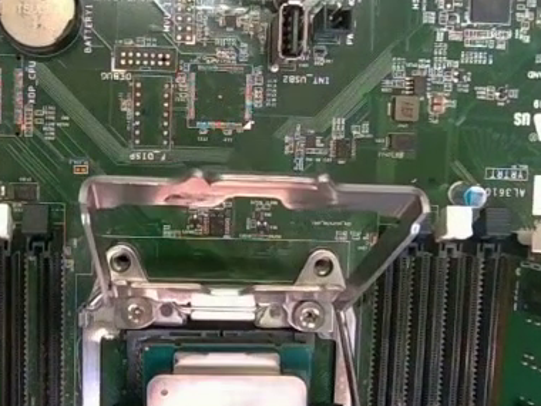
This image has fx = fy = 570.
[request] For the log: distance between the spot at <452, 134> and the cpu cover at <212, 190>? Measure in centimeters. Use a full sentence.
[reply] The cpu cover at <212, 190> lies at a distance from the spot at <452, 134> of about 6.9 centimeters.
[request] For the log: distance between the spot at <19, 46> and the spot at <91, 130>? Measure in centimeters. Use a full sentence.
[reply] The spot at <91, 130> lies at a distance from the spot at <19, 46> of about 2.9 centimeters.
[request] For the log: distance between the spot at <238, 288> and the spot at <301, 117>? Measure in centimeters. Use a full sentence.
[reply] The spot at <301, 117> lies at a distance from the spot at <238, 288> of about 5.0 centimeters.
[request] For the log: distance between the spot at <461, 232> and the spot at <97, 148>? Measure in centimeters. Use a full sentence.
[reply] The spot at <97, 148> lies at a distance from the spot at <461, 232> of about 9.6 centimeters.
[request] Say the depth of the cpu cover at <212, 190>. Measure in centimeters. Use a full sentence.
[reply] The cpu cover at <212, 190> has a depth from the camera of 15.4 centimeters.
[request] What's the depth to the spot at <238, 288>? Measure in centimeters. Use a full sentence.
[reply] The z-distance from the camera to the spot at <238, 288> is 15.4 centimeters.
